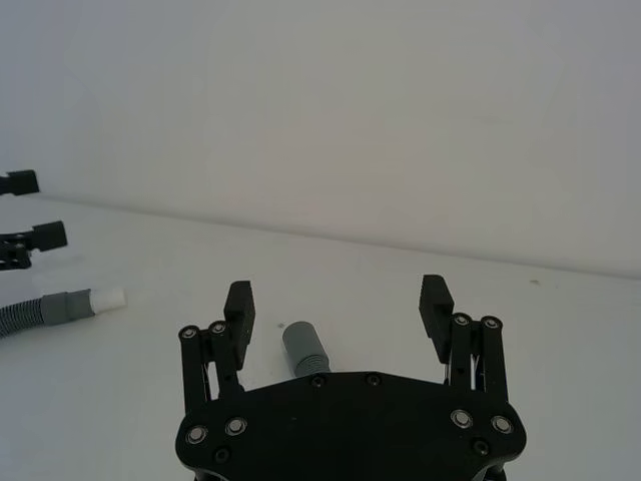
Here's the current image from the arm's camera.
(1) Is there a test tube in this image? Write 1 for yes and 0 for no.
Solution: 0
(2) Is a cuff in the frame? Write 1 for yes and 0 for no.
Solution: 1
